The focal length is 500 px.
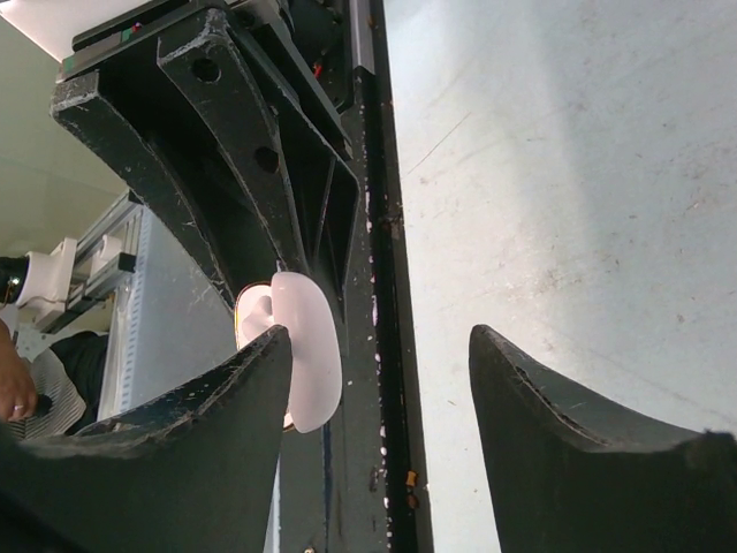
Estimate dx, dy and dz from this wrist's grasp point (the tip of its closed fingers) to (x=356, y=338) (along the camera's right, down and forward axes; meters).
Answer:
(-0.012, 0.031, 0.245)

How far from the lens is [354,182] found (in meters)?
0.219

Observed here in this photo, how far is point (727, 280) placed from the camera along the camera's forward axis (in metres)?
0.228

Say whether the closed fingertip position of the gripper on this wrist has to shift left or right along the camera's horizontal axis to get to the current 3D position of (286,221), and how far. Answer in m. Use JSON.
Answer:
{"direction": "left", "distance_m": 0.031}

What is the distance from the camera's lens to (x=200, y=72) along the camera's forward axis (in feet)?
0.478

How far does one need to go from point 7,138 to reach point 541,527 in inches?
75.20

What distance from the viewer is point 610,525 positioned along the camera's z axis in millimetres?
59

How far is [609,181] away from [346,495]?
276 mm

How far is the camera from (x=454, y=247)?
0.349 meters

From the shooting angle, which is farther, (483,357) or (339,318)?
(339,318)

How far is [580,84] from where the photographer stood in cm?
30.7

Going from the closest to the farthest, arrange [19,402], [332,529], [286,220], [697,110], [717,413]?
[286,220], [717,413], [697,110], [332,529], [19,402]

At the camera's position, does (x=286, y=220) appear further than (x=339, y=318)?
No

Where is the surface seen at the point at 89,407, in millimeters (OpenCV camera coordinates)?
(-506, 237, 905)

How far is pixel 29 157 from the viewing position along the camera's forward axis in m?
1.602

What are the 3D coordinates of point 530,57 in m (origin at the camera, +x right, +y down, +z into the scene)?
(0.113, -0.152, 0.340)

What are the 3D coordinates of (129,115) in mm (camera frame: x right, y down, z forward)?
(-77, -52, 160)

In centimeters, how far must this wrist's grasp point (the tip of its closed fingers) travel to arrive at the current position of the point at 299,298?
3.1

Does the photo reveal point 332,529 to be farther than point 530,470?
Yes

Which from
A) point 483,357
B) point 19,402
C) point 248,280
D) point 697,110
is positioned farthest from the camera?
point 19,402

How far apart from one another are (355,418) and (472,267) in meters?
0.144

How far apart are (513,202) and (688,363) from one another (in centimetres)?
14.1

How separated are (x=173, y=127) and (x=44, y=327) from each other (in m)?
1.062

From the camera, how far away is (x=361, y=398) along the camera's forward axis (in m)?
0.376

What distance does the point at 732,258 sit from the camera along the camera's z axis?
0.227 m

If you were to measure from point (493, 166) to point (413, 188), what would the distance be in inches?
2.82

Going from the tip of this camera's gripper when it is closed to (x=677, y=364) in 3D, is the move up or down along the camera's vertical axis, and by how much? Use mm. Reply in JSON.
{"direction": "down", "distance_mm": 25}
